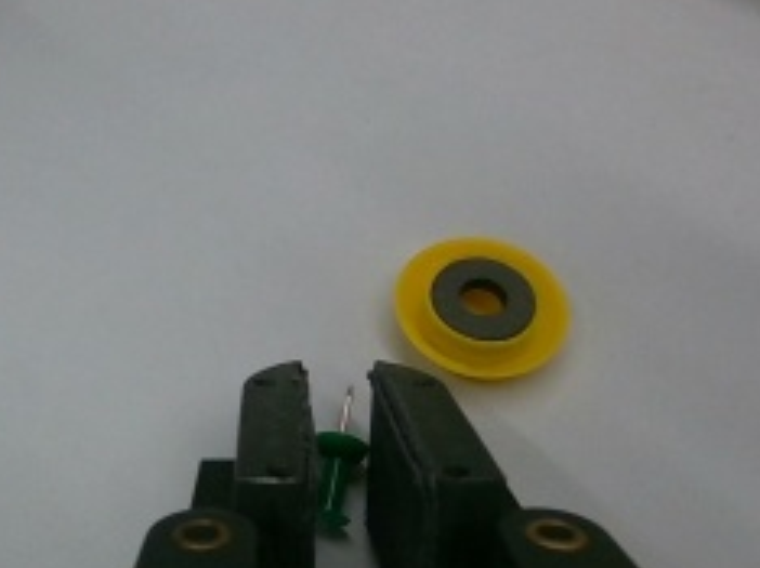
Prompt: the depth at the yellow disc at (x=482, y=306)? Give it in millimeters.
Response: 121 millimeters.

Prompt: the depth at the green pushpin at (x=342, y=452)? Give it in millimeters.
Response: 94 millimeters.

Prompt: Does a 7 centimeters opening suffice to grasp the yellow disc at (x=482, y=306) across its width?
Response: Yes.

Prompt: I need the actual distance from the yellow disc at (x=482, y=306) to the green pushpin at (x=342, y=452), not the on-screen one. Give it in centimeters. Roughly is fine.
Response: 4 centimeters.

